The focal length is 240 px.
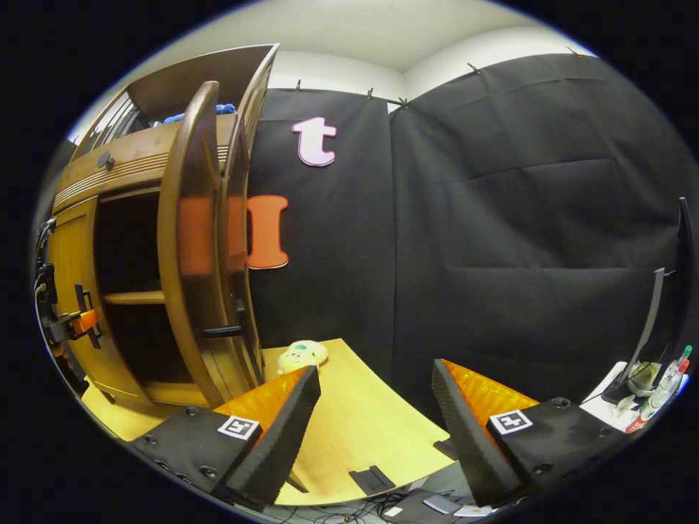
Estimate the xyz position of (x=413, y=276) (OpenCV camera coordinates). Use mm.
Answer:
(299, 75, 1061)

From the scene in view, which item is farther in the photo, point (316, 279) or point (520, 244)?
point (316, 279)

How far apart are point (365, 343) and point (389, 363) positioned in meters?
0.228

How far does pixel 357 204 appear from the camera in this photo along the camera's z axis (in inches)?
42.11

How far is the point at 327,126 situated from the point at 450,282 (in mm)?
995

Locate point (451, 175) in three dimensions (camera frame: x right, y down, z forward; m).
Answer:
(0.413, -0.412, 0.852)

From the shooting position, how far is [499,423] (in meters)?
0.054

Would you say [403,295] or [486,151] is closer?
[486,151]

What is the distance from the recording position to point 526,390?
1.847ft

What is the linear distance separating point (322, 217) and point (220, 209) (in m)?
0.679

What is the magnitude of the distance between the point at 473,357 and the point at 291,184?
44.32 inches

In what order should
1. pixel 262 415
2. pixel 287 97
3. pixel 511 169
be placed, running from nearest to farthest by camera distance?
pixel 262 415
pixel 511 169
pixel 287 97

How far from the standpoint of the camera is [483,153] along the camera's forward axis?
2.290 feet

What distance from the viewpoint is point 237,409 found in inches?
3.29

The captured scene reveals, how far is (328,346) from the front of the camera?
103.0 centimetres

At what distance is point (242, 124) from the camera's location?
395 millimetres

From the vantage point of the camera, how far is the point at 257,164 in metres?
0.879

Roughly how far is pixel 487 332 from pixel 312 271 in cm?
78.4

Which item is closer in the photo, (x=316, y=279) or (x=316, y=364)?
(x=316, y=364)

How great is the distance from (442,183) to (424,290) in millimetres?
544

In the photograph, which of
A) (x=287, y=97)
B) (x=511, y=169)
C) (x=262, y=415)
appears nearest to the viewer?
(x=262, y=415)

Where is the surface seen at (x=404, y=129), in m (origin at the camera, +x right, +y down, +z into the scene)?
(0.273, -0.806, 1.042)

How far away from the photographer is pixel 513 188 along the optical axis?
62.4cm
